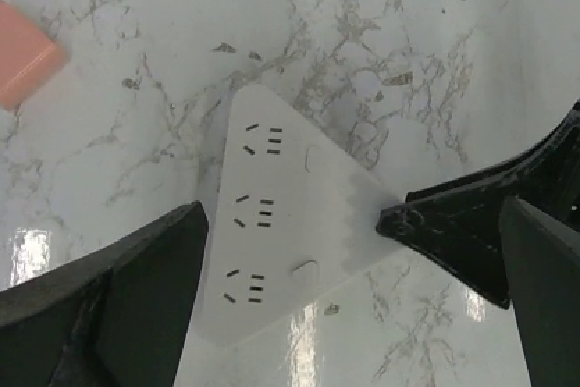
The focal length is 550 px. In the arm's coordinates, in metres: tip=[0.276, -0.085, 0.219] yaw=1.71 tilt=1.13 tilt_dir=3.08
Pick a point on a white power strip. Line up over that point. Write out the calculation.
White power strip: pixel (298, 209)
Spot straight below the gripper: (242, 237)
Offset right in the image: about 0.029 m
Offset up in the image: about 0.015 m
Image right, in the arm's axes = (cos(yaw), sin(yaw)) = (cos(1.71), sin(1.71)) = (-0.139, 0.990)
Image up, in the arm's axes = (-sin(yaw), cos(yaw)) = (-0.990, -0.139)
Move = offset right * image right + offset up * image up = 0.029 * (-0.139, 0.990) + 0.015 * (-0.990, -0.139) = (-0.019, 0.027) m
Target = tip + move = (0.276, -0.085) + (-0.019, 0.027) = (0.257, -0.058) m
Distance to move = sqrt((-0.019)^2 + 0.027^2) = 0.033 m
Lined up already (within 0.02 m)? 0.033 >= 0.02, so no
